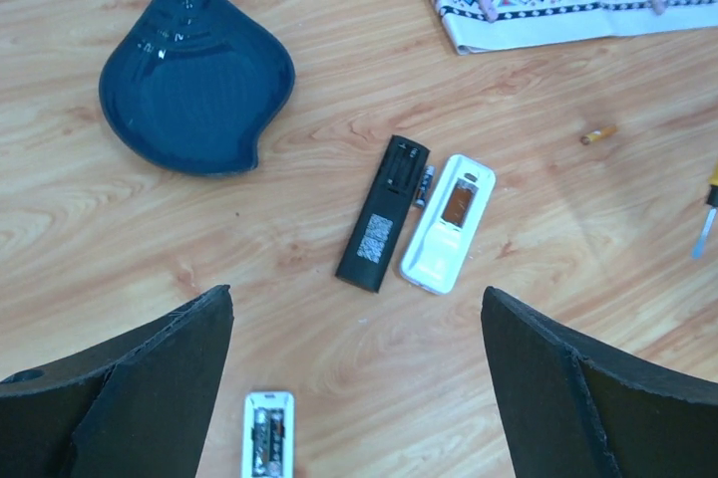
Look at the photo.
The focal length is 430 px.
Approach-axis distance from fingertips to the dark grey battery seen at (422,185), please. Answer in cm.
21.2
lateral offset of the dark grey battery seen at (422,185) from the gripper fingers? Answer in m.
right: 0.058
